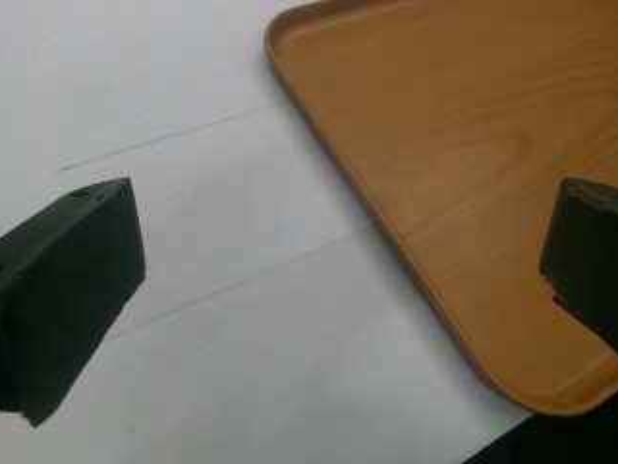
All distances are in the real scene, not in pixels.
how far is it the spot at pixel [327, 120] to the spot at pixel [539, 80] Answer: About 146 millimetres apart.
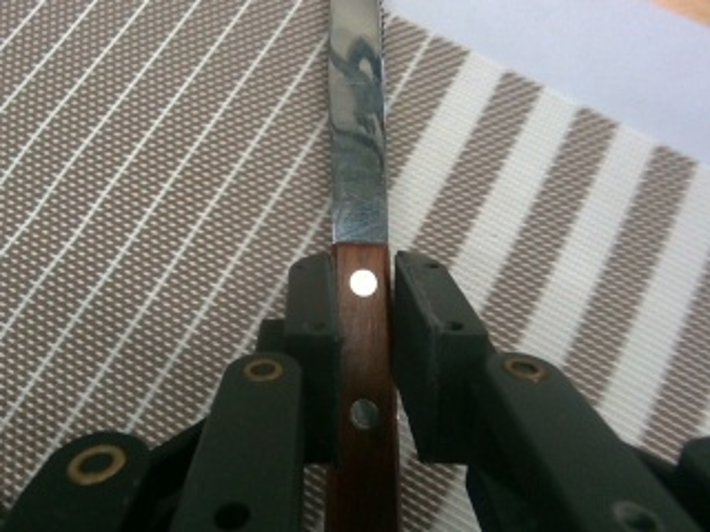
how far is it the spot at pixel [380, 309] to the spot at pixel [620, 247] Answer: About 75 millimetres apart.
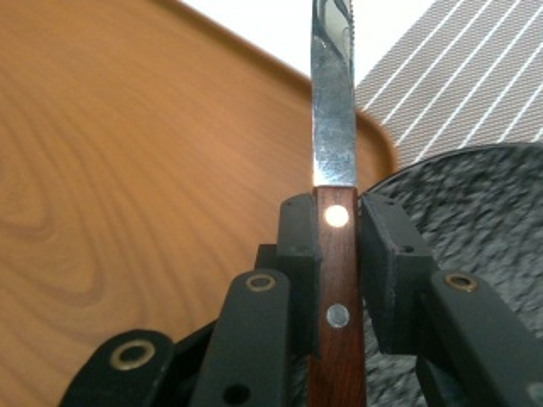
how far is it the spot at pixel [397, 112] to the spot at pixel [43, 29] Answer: About 229 millimetres apart.
